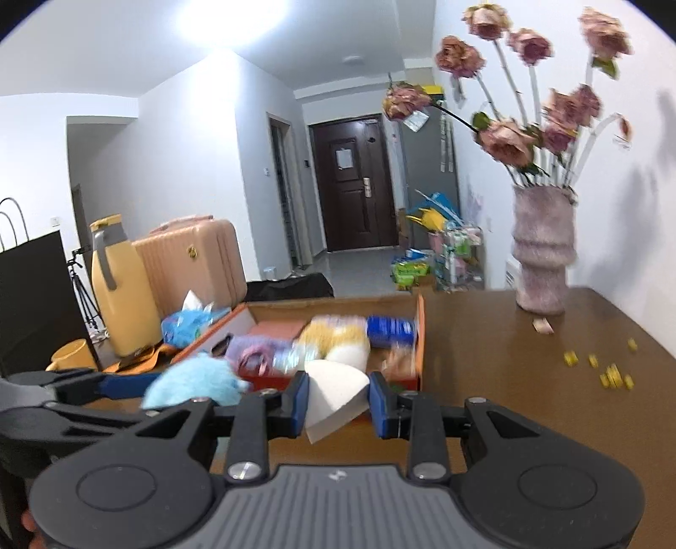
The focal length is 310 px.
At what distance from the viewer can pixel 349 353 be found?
0.406m

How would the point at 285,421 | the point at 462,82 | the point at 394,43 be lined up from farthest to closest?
the point at 394,43, the point at 462,82, the point at 285,421

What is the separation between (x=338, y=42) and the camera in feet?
8.307

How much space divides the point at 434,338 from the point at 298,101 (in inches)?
193.93

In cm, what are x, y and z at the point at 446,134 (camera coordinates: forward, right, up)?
(256.8, 102.4, 162.8)

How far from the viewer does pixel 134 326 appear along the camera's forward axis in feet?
1.922

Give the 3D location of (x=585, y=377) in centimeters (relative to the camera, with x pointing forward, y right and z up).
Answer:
(32.0, 33.2, -9.8)

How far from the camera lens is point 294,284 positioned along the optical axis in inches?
53.90

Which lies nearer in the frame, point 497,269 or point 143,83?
point 497,269

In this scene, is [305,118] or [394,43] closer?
[394,43]

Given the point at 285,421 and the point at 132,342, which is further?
the point at 132,342

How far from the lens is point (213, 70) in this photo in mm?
2314

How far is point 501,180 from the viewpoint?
1340mm

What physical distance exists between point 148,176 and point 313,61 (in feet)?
7.831

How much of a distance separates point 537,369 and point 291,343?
0.360 metres

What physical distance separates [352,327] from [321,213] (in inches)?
184.61

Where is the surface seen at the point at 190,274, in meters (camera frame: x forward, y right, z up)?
(0.659, -0.338, 0.070)

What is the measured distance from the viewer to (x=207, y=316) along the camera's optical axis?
57.8 centimetres

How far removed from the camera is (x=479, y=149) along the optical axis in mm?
1673

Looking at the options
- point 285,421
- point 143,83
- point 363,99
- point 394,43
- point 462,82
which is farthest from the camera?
point 363,99

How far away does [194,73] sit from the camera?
2.347 m

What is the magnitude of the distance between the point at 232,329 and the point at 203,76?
126.85 inches

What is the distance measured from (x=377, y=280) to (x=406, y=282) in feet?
1.865
